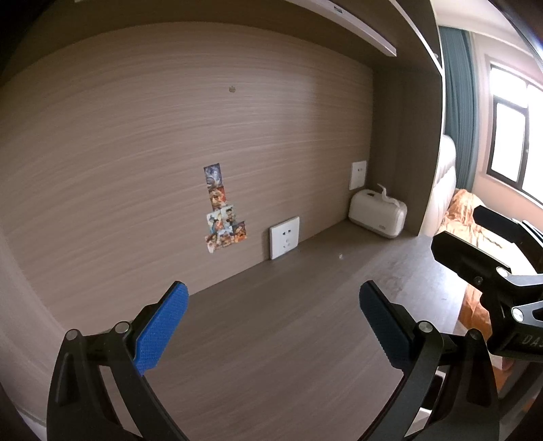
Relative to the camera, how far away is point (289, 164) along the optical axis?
414 mm

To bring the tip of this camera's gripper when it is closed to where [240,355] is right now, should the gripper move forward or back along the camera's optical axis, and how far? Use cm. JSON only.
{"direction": "forward", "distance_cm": 15.4}

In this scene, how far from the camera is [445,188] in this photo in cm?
96.0

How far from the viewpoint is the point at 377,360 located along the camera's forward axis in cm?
25.3

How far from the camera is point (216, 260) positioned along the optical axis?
402 mm

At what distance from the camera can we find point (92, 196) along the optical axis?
0.215m

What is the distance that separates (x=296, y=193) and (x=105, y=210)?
14.80 inches

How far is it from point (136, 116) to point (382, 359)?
1.692 feet

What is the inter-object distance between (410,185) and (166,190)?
624mm

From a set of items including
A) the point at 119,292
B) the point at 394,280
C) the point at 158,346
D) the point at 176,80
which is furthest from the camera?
the point at 394,280

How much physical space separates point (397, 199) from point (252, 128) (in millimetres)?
477

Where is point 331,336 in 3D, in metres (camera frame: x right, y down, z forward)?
(0.102, 0.182, 0.307)

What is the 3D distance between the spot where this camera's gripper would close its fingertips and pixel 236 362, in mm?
231

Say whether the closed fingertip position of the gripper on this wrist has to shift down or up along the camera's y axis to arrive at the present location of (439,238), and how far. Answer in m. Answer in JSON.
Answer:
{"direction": "up", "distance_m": 0.029}

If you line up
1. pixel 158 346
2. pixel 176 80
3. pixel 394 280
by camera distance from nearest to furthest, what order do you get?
pixel 158 346, pixel 176 80, pixel 394 280

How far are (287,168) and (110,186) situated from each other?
329mm

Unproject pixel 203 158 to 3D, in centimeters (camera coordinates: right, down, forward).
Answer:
(-10.6, -10.7, 30.5)

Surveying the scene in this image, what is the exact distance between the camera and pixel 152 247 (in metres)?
0.308

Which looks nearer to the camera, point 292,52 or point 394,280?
point 292,52

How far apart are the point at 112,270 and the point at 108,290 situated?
4.3 cm

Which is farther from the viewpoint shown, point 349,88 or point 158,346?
point 349,88

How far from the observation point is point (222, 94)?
27.3 centimetres

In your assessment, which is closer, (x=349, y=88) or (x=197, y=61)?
(x=197, y=61)

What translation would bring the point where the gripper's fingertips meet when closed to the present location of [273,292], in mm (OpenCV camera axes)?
(6, 94, 272)

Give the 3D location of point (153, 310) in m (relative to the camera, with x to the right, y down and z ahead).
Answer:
(-0.052, 0.037, 0.077)

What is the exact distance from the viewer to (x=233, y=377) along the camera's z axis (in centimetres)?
25.0

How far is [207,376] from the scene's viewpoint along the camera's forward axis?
24.8 cm
